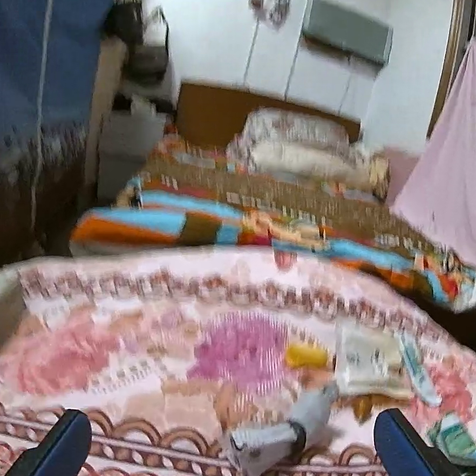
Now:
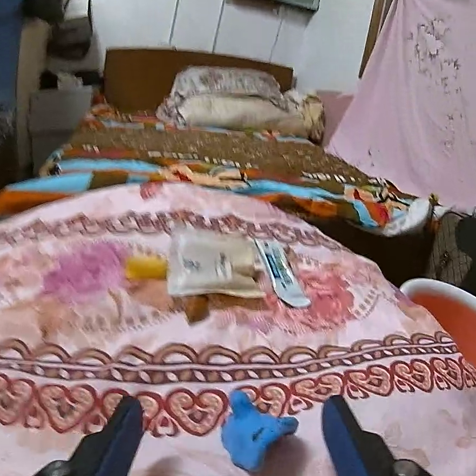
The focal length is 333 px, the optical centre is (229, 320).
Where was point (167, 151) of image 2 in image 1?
[245, 196]
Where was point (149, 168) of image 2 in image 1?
[232, 215]
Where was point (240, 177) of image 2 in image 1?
[320, 236]
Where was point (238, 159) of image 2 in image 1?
[313, 213]
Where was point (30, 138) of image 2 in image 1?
[98, 159]
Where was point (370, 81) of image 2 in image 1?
[437, 143]
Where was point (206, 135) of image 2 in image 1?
[278, 183]
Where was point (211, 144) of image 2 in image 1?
[284, 194]
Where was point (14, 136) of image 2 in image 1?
[84, 154]
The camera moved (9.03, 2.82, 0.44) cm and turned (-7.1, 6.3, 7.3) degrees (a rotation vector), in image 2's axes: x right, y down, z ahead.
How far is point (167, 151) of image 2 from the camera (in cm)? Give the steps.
Same point in image 1: (245, 196)
Lens distortion: too large to triangulate
Depth ≈ 109.1 cm
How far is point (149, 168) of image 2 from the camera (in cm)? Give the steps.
Same point in image 1: (232, 215)
Lens distortion: too large to triangulate
Depth ≈ 80.0 cm
